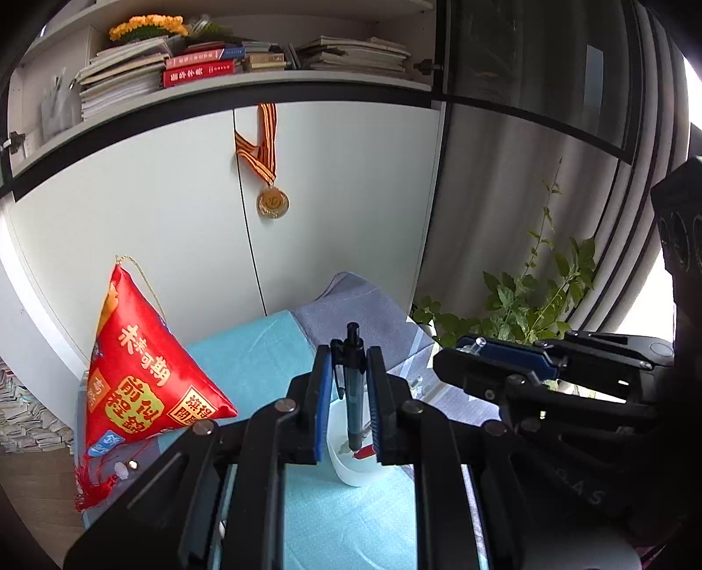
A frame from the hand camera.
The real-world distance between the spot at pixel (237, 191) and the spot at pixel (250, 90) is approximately 19.9 cm.
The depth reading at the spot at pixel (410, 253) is 85.0 cm.
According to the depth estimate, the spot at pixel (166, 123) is 31.2 cm from the camera.
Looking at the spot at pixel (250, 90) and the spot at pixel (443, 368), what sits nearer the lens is the spot at pixel (443, 368).
